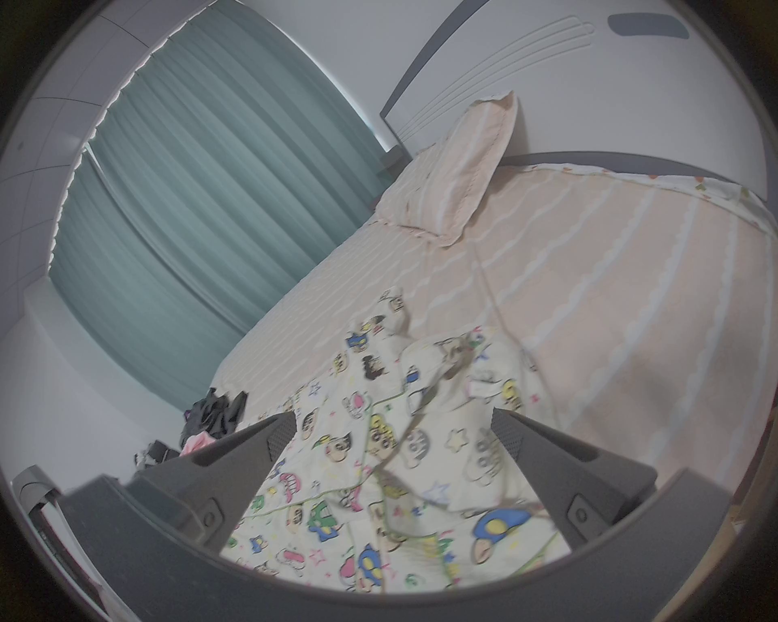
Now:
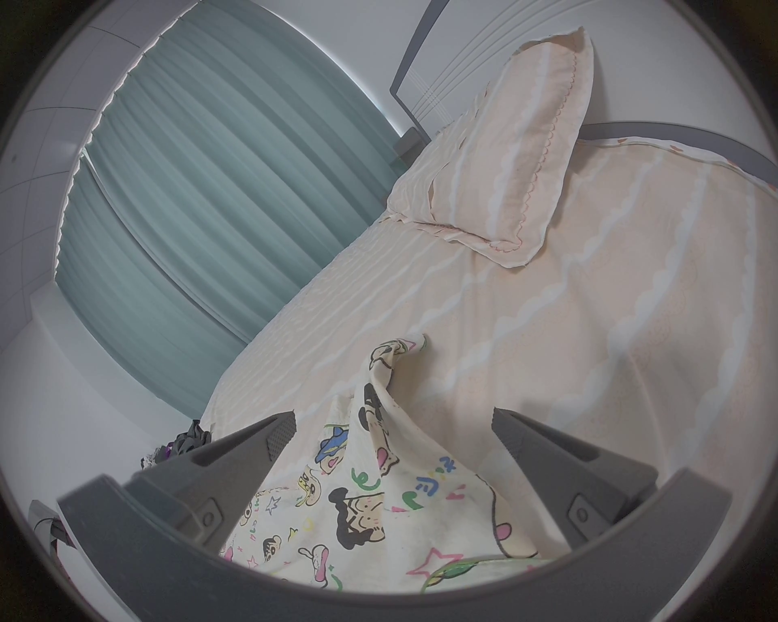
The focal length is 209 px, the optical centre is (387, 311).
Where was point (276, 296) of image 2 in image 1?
[274, 289]
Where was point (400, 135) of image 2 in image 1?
[386, 150]
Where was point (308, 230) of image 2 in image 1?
[305, 230]
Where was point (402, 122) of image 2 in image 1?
[389, 140]
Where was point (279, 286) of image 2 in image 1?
[278, 280]
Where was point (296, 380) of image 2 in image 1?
[319, 326]
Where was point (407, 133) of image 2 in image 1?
[392, 149]
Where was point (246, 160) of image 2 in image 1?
[251, 167]
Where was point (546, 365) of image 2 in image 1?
[451, 279]
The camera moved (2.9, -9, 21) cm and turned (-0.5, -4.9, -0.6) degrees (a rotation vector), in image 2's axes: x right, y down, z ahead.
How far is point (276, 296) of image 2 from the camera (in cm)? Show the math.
Same point in image 1: (274, 289)
Lens distortion: too large to triangulate
Depth by eye ≈ 133.2 cm
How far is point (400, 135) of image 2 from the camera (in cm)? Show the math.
Same point in image 1: (386, 150)
Lens distortion: too large to triangulate
Depth by eye ≈ 103.4 cm
